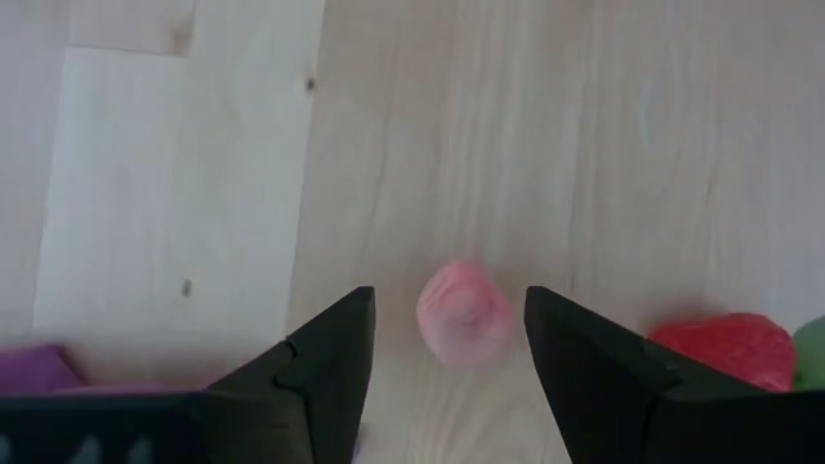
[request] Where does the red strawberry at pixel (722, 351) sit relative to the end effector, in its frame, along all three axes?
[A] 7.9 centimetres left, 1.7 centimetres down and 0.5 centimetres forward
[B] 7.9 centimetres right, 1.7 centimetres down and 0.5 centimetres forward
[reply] B
